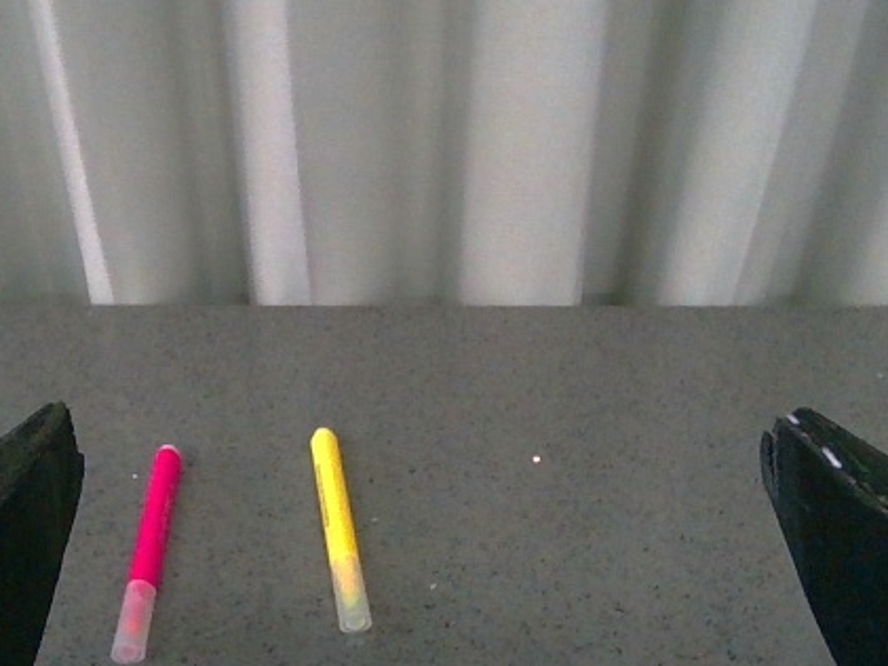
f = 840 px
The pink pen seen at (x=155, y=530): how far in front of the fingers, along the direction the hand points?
231 millimetres
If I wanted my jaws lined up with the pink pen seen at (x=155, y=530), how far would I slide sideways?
left: 107 millimetres
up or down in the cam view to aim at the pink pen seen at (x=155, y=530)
down
